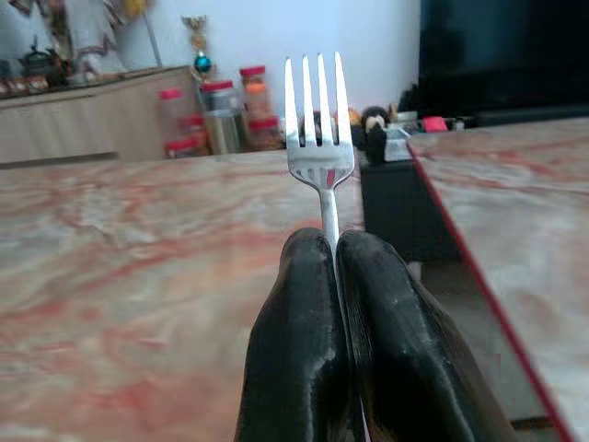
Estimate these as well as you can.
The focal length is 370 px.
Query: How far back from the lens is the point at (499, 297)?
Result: 29.9 cm.
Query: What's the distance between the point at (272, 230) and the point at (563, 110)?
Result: 84.1 cm.
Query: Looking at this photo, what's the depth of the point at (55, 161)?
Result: 107.1 cm.
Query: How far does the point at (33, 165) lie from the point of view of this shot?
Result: 109.0 cm.
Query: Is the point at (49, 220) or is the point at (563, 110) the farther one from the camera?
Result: The point at (563, 110).
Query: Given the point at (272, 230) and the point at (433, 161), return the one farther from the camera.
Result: The point at (433, 161).
